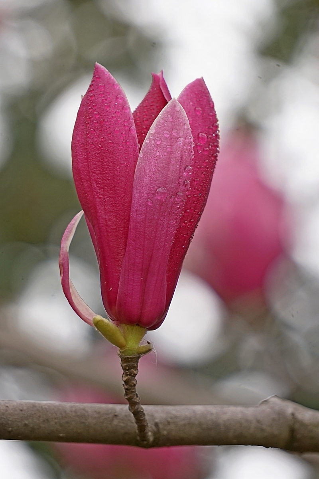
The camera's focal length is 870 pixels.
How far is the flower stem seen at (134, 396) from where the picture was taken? about 26.1 centimeters
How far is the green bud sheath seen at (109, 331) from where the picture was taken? about 25.7 centimeters
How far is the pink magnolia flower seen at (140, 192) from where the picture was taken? about 24.6 centimeters
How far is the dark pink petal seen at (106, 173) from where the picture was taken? about 25.1 centimeters
